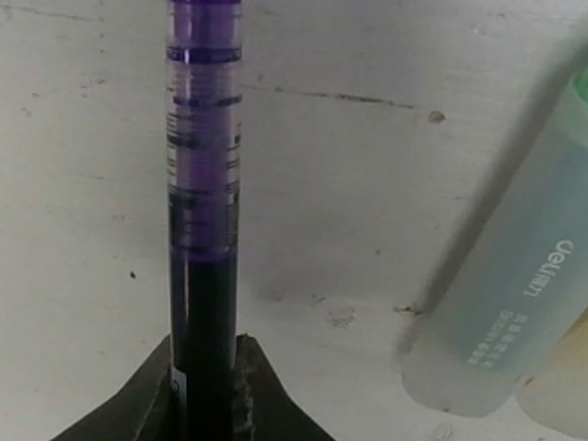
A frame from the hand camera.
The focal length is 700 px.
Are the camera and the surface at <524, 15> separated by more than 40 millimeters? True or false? true
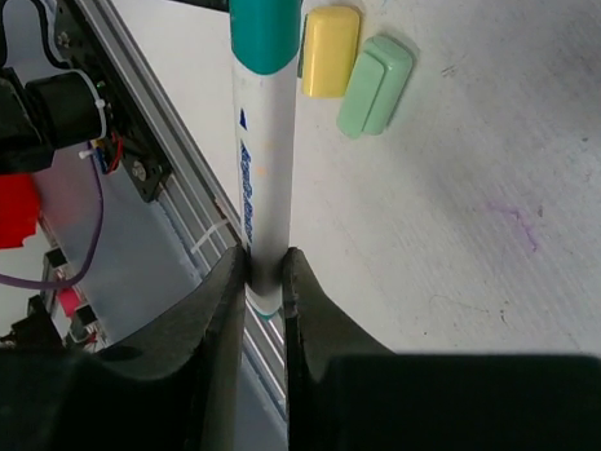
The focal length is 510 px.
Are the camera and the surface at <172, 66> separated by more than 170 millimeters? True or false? true
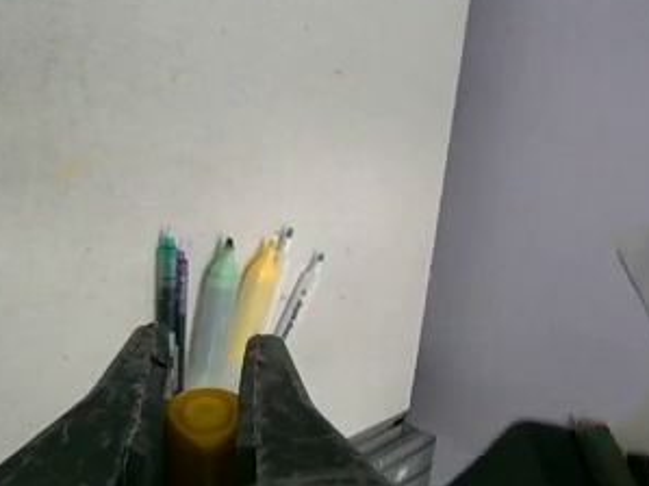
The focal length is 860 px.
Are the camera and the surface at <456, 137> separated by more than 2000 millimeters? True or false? false
